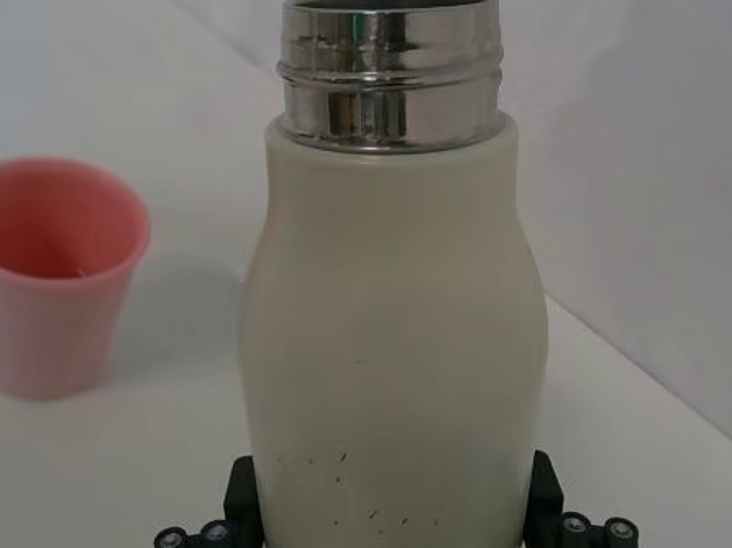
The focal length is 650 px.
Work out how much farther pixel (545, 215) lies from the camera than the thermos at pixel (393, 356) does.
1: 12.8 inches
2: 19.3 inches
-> 1: 12.8 inches
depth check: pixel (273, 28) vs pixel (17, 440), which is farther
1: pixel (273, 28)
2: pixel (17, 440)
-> 1: pixel (273, 28)
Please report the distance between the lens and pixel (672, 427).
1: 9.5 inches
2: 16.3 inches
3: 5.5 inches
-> 2: 16.3 inches
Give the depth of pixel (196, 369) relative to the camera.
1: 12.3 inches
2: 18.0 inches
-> 1: 12.3 inches
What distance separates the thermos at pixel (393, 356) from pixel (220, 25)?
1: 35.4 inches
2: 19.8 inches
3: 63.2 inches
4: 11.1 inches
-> 2: 19.8 inches
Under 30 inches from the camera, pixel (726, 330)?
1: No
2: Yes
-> 2: Yes
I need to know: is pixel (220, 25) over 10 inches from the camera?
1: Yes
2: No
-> 1: Yes
